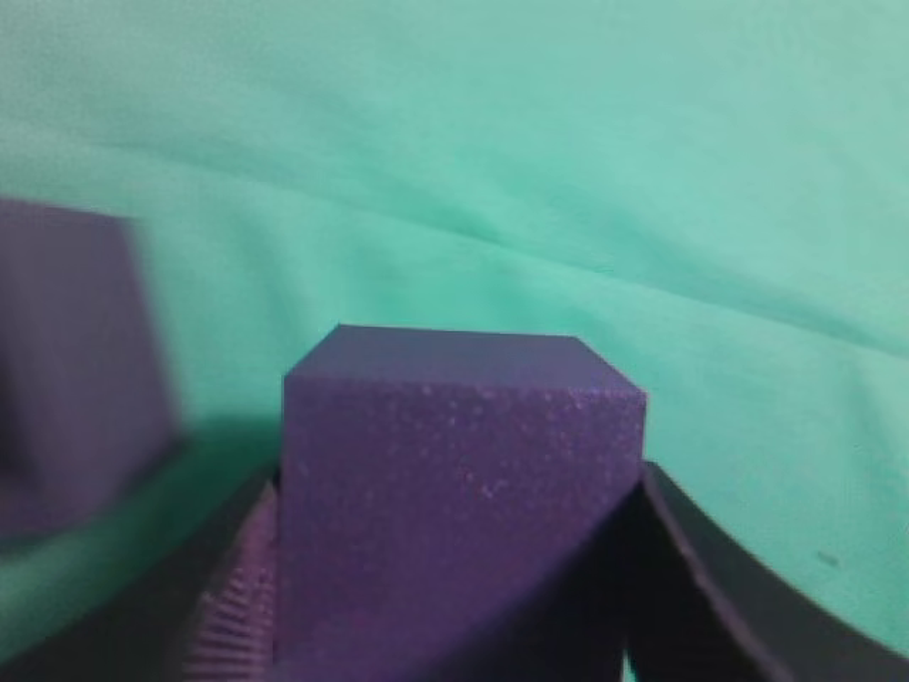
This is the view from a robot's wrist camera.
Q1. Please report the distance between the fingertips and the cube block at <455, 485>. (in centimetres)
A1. 1.4 cm

